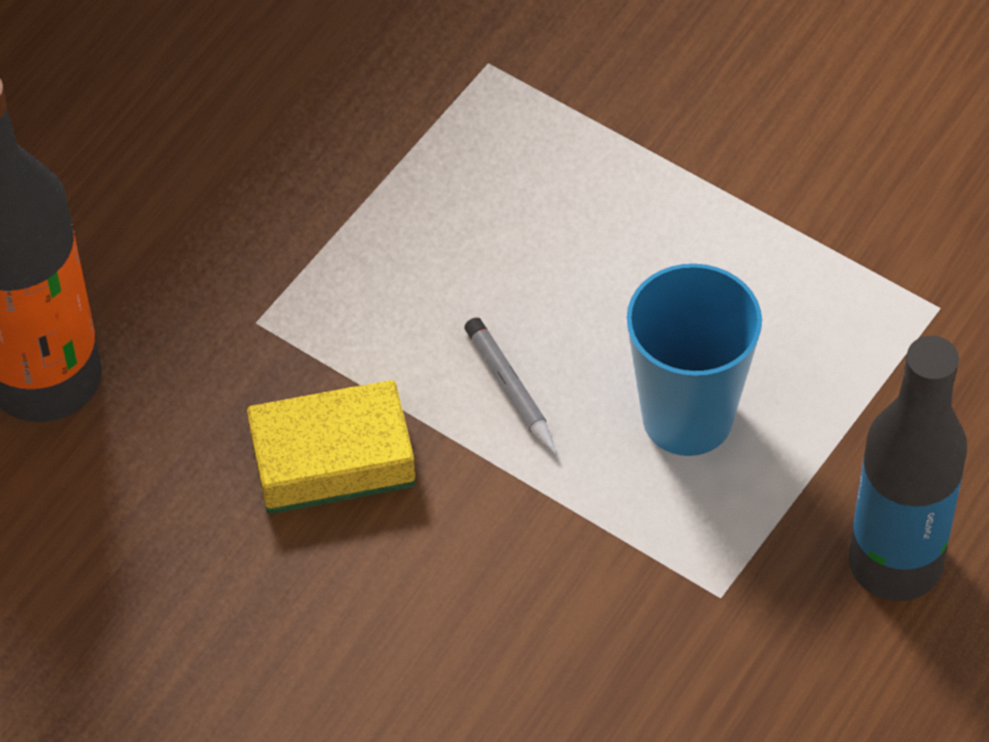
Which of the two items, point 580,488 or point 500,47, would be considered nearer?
point 580,488

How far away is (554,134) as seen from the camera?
2.223 m

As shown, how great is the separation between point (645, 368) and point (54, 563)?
0.396 metres

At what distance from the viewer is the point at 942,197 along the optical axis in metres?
2.189

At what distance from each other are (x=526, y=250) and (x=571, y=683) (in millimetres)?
331

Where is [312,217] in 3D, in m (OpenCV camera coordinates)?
(-0.124, -0.104, 2.186)

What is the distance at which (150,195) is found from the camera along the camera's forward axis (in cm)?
219.9

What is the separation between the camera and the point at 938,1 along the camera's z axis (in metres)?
2.284

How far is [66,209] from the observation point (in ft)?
6.438

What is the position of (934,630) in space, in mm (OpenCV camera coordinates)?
(275, 162, 2004)

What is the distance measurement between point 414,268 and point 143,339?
7.42 inches

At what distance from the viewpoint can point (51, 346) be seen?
2.032 metres

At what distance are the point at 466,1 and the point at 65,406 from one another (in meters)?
0.436

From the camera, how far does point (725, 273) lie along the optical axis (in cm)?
201.6

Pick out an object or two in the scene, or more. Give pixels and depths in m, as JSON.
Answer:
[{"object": "bottle", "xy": [910, 479], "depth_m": 1.898}, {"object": "cup", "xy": [692, 337], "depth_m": 2.071}]

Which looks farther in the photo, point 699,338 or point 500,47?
point 500,47

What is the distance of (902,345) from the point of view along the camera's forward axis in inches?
83.54
